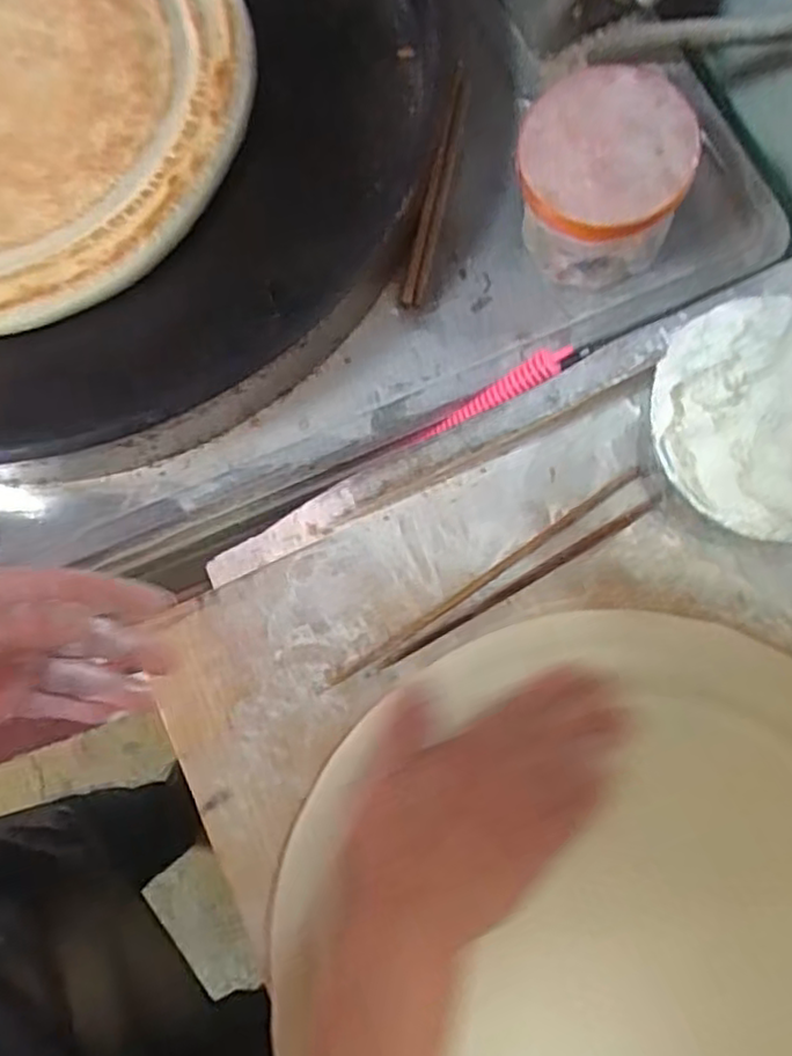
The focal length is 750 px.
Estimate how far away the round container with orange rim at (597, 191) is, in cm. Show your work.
Edges: (609, 64), (609, 285)
Physical size: about 13.2 cm
Size in pixels = 285 - 64 = 221 px
Depth = focal length * physical size / size in pixels = 750 * 13.2 / 221 = 44.8 cm
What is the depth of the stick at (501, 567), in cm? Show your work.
Edges: (339, 683), (642, 475)
Physical size: about 22.3 cm
Size in pixels = sqrt((642 - 339)^2 + (683 - 475)^2) = 368 px
Depth = focal length * physical size / size in pixels = 750 * 22.3 / 368 = 45.4 cm
